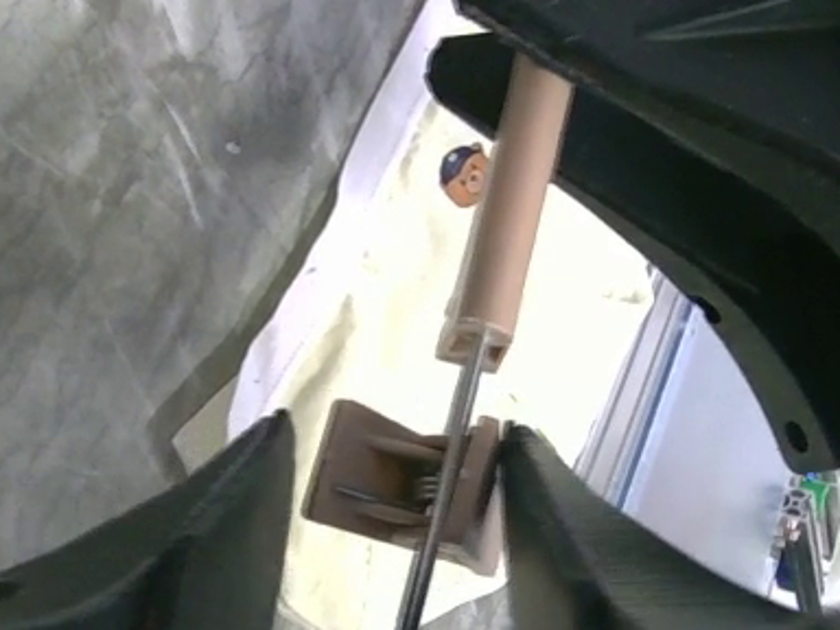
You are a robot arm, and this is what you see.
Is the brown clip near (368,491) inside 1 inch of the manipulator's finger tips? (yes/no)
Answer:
yes
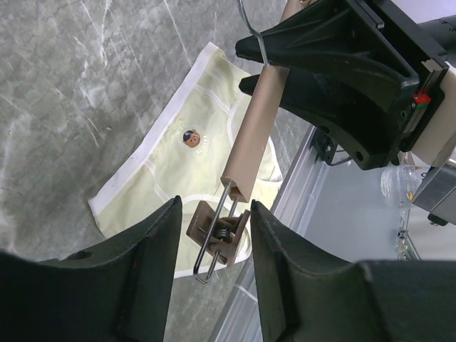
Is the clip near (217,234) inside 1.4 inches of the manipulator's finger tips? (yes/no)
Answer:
yes
